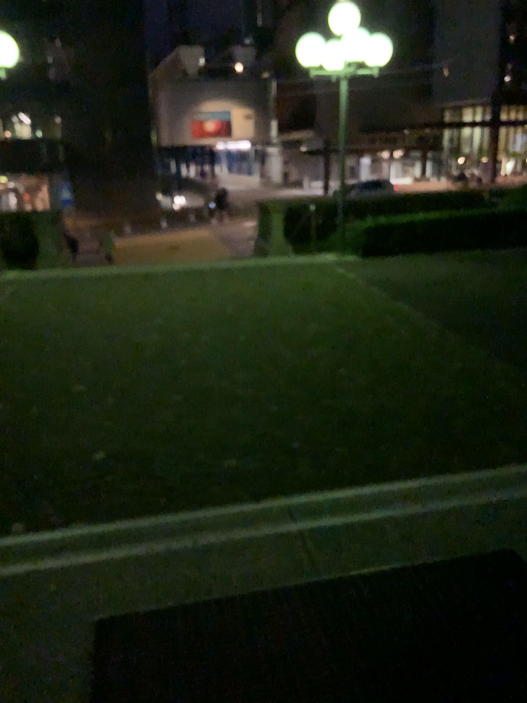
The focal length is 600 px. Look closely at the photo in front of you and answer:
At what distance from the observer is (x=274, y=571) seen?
2195 millimetres

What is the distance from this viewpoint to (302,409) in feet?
15.1

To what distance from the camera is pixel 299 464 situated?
3.79 metres

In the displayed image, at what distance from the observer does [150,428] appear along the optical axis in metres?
4.36

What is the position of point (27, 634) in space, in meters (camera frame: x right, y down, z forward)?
(-0.77, 0.95, 1.95)

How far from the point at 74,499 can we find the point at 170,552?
52.2 inches

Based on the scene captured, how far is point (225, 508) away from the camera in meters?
2.81

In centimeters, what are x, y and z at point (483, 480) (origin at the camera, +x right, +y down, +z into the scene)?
(104, 65, 281)

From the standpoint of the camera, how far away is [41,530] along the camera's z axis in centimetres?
311

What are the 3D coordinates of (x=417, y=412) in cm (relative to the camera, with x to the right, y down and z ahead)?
(116, 51, 447)

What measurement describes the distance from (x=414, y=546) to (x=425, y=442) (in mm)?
1784

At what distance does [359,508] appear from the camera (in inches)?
104

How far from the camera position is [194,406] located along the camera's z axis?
4.73 metres

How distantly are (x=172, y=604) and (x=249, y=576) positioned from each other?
29cm

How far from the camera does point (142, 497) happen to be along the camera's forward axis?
137 inches
